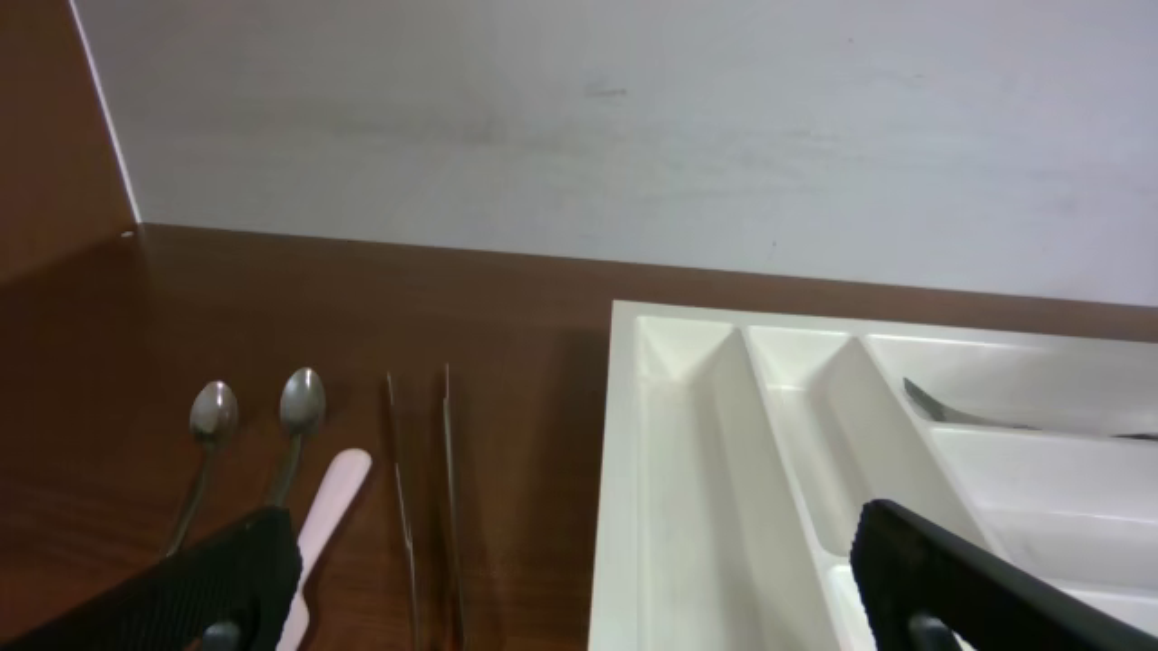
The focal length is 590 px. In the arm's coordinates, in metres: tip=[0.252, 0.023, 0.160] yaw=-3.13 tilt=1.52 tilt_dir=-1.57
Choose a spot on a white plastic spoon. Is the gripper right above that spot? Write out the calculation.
White plastic spoon: at (348, 471)
Going straight down, the gripper lands: below the picture
Gap right in the picture ~ -0.123 m
Gap up in the picture ~ 0.185 m
Picture right, in the arm's axes = (cos(yaw), sin(yaw)) = (cos(-3.13), sin(-3.13)) = (-1.000, -0.012)
Picture up, in the arm's axes = (-sin(yaw), cos(yaw)) = (0.012, -1.000)
Move = gap right * picture right + gap up * picture up = -0.123 * (-1.000, -0.012) + 0.185 * (0.012, -1.000) = (0.125, -0.184) m
New position = tip + move = (0.252, 0.023) + (0.125, -0.184) = (0.377, -0.161) m
Length of the move = sqrt(0.125**2 + (-0.184)**2) = 0.222 m
Lined up (within 0.02 m)? 0.222 >= 0.02, so no
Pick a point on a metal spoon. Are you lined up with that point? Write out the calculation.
Metal spoon: at (214, 405)
Going straight down, the gripper lands: below the picture
Gap right in the picture ~ -0.218 m
Gap up in the picture ~ 0.226 m
Picture right, in the arm's axes = (cos(yaw), sin(yaw)) = (cos(-3.13), sin(-3.13)) = (-1.000, -0.012)
Picture up, in the arm's axes = (-sin(yaw), cos(yaw)) = (0.012, -1.000)
Move = gap right * picture right + gap up * picture up = -0.218 * (-1.000, -0.012) + 0.226 * (0.012, -1.000) = (0.221, -0.223) m
New position = tip + move = (0.252, 0.023) + (0.221, -0.223) = (0.473, -0.200) m
Length of the move = sqrt(0.221**2 + (-0.223)**2) = 0.314 m
Lined up (within 0.02 m)? 0.314 >= 0.02, so no
